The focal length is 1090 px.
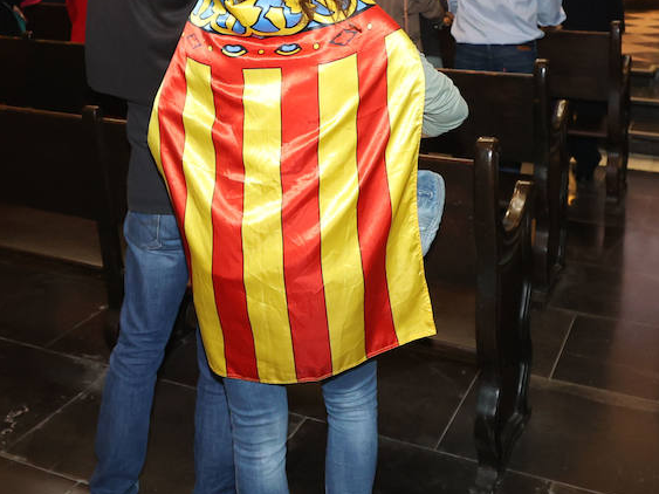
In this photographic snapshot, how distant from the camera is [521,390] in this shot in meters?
3.39

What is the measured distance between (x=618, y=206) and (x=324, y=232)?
396cm

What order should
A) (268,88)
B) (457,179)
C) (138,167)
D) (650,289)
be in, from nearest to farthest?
(268,88) < (138,167) < (457,179) < (650,289)

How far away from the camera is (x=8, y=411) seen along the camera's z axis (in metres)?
3.40

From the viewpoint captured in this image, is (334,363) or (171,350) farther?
(171,350)

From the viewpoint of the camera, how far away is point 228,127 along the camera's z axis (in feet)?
6.62

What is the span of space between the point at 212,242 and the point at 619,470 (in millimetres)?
1659

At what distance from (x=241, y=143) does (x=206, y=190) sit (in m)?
0.12

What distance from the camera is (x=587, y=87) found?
558cm

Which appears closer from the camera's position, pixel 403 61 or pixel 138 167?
pixel 403 61

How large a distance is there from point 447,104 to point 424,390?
1.69 meters

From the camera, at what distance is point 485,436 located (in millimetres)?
3072

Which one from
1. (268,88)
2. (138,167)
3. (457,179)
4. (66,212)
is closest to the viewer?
(268,88)

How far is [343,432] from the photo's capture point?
90.9 inches

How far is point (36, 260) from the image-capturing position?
3770 millimetres

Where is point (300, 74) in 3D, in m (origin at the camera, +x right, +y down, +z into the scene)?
(-0.05, -0.31, 1.96)

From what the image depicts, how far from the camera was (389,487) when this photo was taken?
122 inches

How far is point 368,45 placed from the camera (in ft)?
6.52

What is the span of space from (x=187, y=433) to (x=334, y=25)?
1.71 metres

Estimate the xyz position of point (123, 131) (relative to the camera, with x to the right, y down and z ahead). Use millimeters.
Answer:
(-645, -360, 3342)

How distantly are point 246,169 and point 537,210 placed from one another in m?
2.43

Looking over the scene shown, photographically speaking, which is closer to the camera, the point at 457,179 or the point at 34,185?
the point at 457,179

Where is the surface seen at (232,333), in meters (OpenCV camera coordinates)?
(-0.19, 0.17, 2.14)
